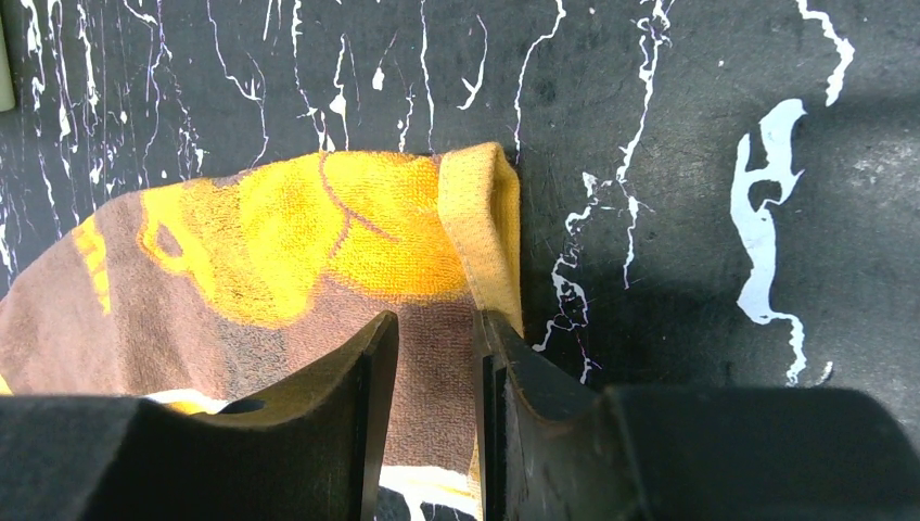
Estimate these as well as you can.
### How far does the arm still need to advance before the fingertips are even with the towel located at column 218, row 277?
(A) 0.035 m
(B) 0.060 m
B

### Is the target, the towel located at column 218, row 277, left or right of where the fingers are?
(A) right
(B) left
B

